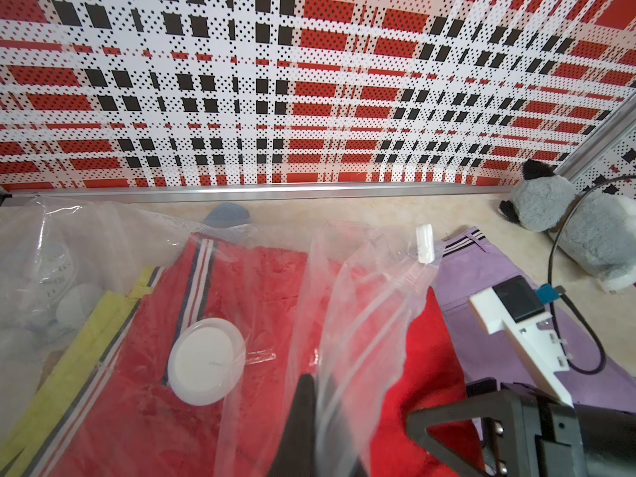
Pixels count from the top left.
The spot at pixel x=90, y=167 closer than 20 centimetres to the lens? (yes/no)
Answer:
No.
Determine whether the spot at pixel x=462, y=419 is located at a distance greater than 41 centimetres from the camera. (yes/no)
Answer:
No.
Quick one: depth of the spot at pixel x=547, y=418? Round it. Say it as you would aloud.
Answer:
Seventeen centimetres.
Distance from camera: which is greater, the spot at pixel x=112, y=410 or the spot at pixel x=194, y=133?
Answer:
The spot at pixel x=194, y=133.
